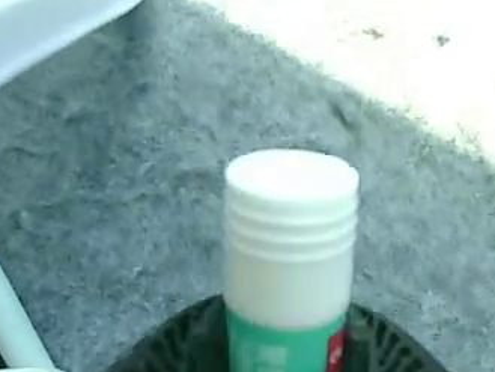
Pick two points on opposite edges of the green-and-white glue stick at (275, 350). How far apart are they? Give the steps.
Physical size: about 1.9 cm
Opposite edges: (230, 350), (342, 350)
Size in the image = 342 - 230 = 112 px
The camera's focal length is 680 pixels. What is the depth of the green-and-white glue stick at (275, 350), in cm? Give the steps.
Depth = focal length * physical size / size in the image = 680 * 1.9 / 112 = 11.5 cm
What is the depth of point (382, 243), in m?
0.23
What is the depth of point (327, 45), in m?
0.24
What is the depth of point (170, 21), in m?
0.24
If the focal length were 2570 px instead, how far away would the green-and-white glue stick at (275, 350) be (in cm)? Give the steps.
Depth = focal length * physical size / size in the image = 2570 * 1.9 / 112 = 43.6 cm
